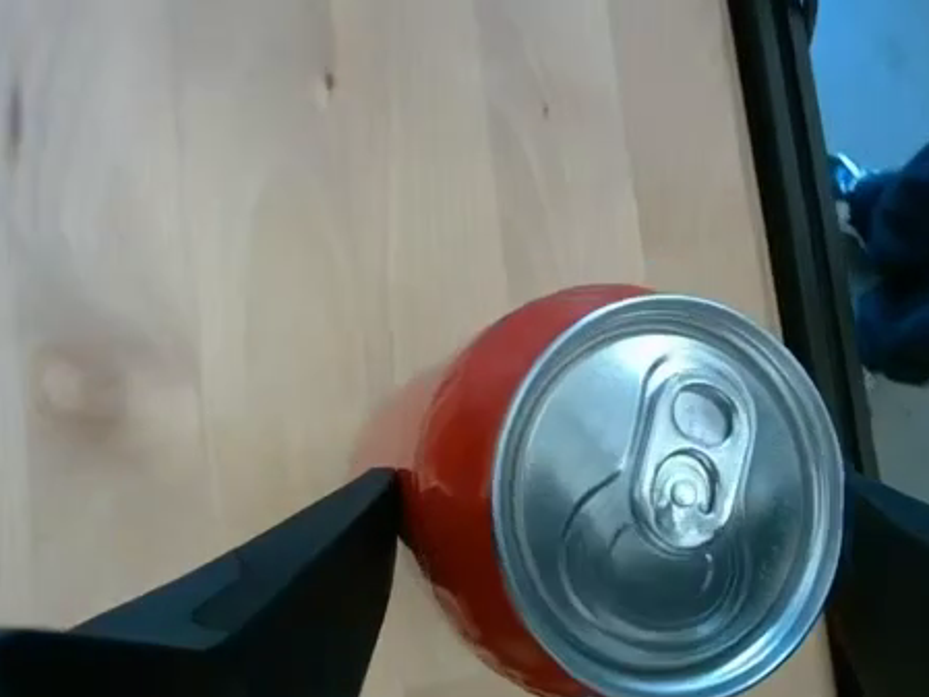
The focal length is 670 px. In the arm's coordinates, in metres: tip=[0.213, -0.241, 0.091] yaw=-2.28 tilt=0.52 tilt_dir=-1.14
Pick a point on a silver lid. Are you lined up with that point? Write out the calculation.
Silver lid: pixel (669, 474)
Spot straight below the gripper: (591, 495)
Offset right in the image ≈ 0.002 m
Offset up in the image ≈ 0.004 m
Image right, in the arm's axes = (cos(yaw), sin(yaw)) = (cos(-2.28), sin(-2.28)) = (-0.651, -0.759)
Image up, in the arm's axes = (-sin(yaw), cos(yaw)) = (0.759, -0.651)
Move = offset right * image right + offset up * image up = 0.002 * (-0.651, -0.759) + 0.004 * (0.759, -0.651) = (0.002, -0.004) m
Goal = tip + move = (0.213, -0.241) + (0.002, -0.004) = (0.215, -0.245) m
Length of the move = sqrt(0.002^2 + (-0.004)^2) = 0.004 m
Lined up (within 0.02 m)? 0.004 < 0.02, so yes
